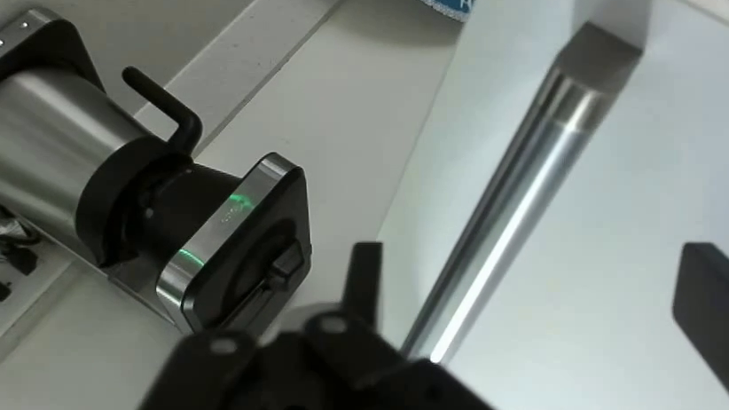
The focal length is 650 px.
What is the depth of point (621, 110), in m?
0.162
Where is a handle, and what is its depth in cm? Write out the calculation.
Pixel: (510, 208)
Edge pixels: (491, 181), (541, 212)
Size in pixels = √((541 - 491)² + (212 - 181)²) = 59 px
Physical size ≈ 1.4 cm
Distance = focal length · physical size / size in pixels = 650 · 1.4 / 59 = 15.4 cm
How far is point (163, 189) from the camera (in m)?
0.617
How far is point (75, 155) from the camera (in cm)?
62.3
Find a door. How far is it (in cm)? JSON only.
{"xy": [725, 217], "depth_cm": 16.3}
